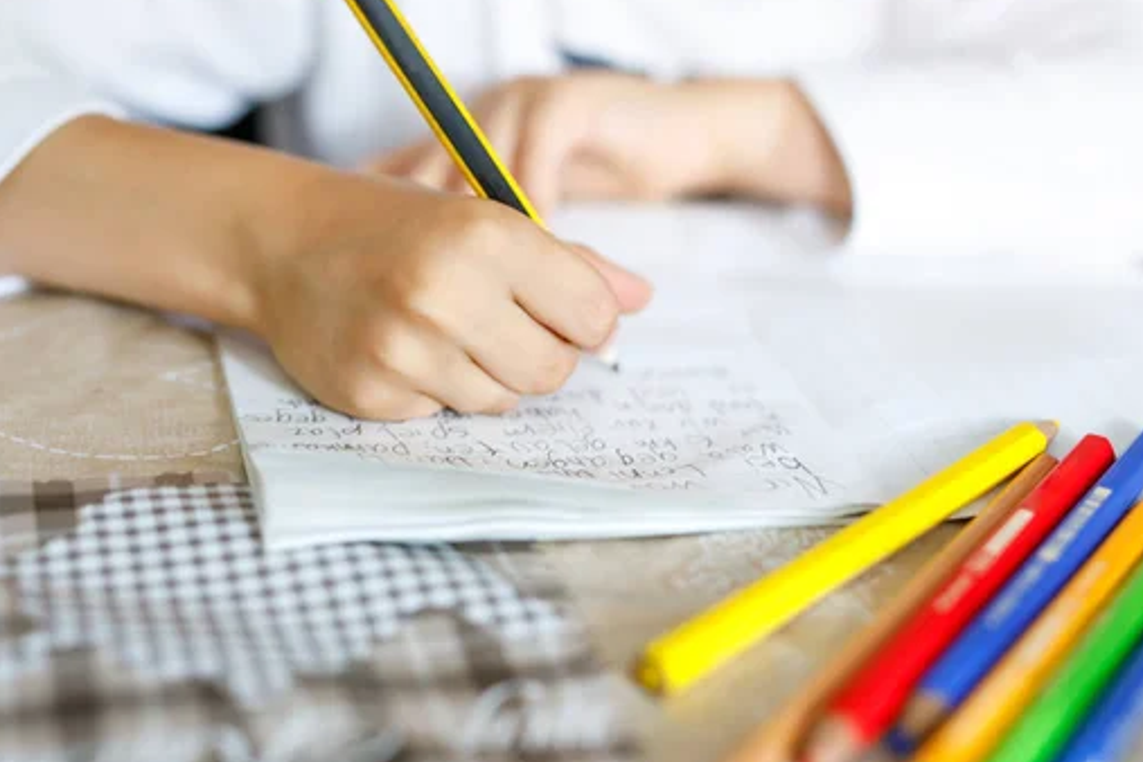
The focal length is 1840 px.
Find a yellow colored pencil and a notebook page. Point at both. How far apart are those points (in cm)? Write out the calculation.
Yellow colored pencil: pixel (833, 562), depth ≈ 39.0 cm
Notebook page: pixel (587, 431), depth ≈ 46.4 cm
Difference across the image ≈ 5.5 cm
Depth difference = 46.4 - 39.0 = 7.4 cm
Total distance = √(difference across the image² + depth difference²) = √(5.5² + 7.4²) = 9.2 cm
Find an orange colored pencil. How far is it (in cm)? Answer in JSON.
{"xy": [846, 661], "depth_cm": 35.3}
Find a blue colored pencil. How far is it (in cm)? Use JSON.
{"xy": [1031, 587], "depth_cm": 37.3}
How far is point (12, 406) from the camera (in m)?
0.46
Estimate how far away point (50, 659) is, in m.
0.36
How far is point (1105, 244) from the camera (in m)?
0.61
